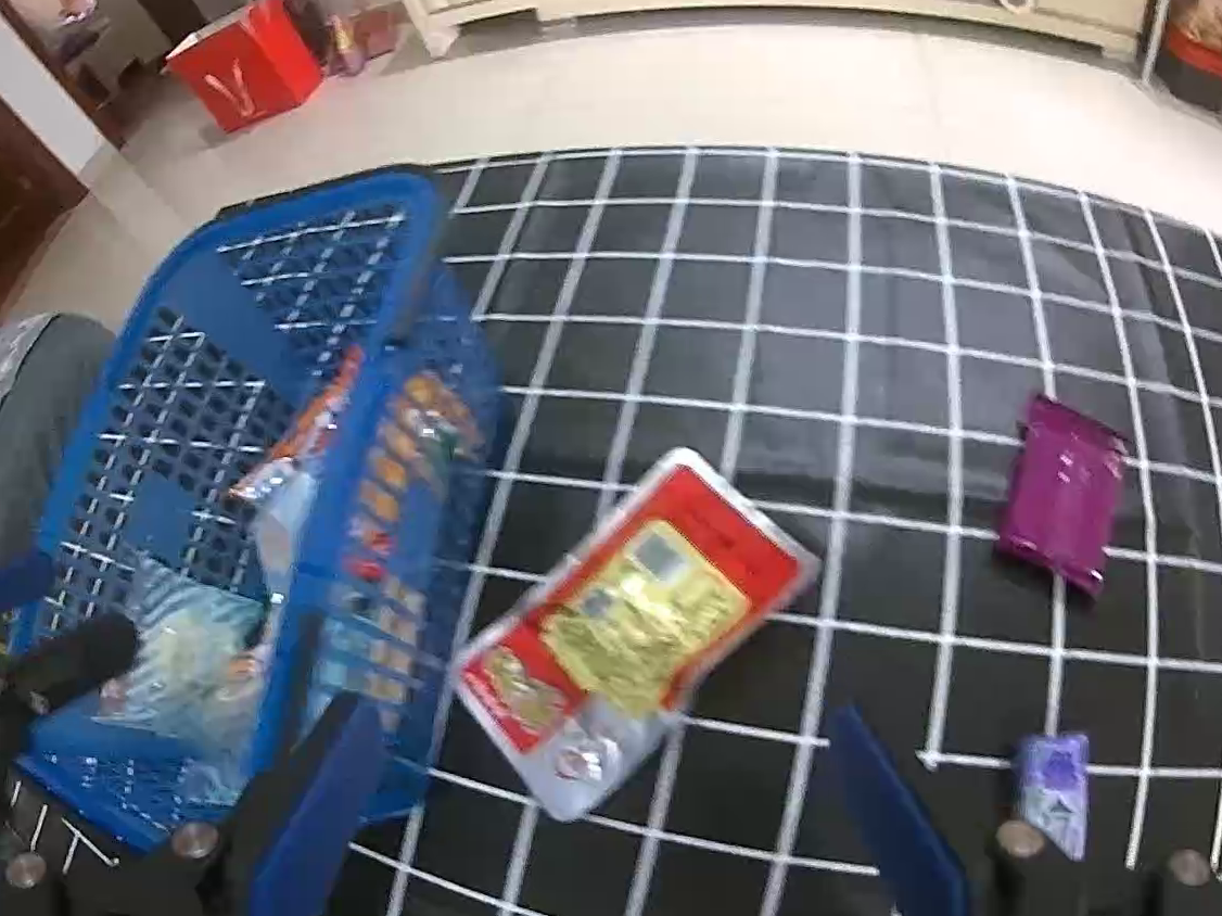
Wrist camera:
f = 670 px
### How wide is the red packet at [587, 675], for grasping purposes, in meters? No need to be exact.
approx. 0.08 m

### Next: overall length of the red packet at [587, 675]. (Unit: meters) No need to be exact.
approx. 0.14 m

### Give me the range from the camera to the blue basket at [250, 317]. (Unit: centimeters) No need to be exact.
approx. 31 cm

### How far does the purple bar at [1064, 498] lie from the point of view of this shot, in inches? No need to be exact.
approx. 9 in

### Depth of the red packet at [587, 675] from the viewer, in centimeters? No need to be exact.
approx. 26 cm

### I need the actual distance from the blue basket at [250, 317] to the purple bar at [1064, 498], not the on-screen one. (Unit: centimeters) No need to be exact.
approx. 40 cm

